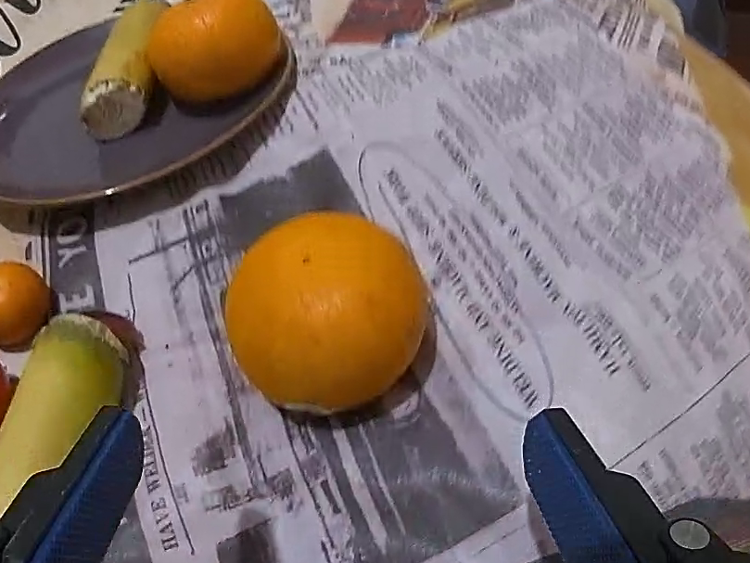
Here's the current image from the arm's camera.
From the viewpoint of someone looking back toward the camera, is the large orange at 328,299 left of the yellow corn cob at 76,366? Yes.
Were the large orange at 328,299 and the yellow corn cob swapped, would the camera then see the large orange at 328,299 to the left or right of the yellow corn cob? Left.
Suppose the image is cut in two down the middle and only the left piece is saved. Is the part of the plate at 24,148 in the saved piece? Yes.
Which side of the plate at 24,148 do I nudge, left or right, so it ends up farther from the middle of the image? Right.
